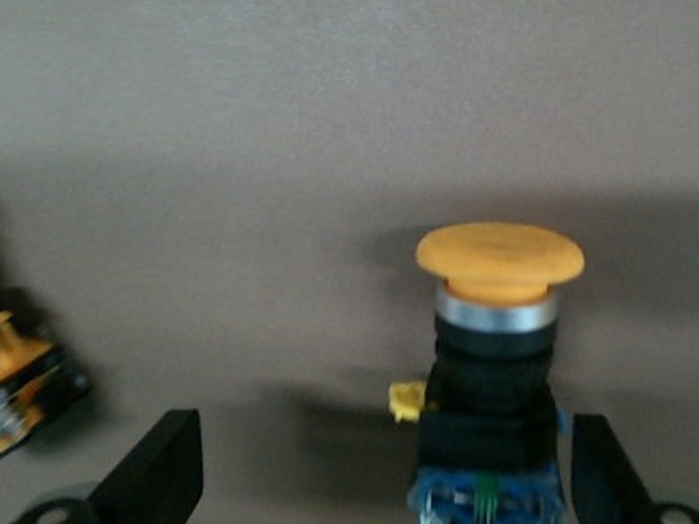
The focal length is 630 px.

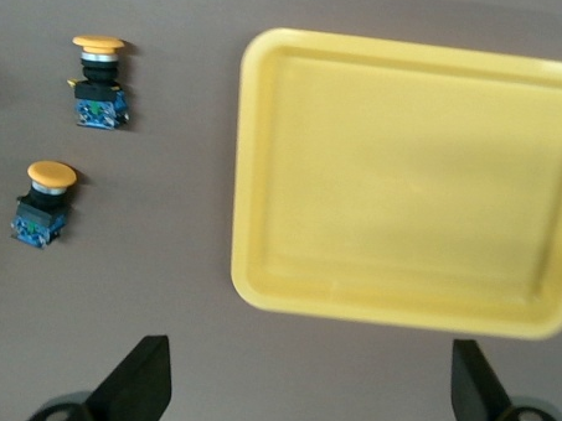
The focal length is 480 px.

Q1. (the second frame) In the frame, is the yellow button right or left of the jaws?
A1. Left

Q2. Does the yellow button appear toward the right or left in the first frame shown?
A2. Right

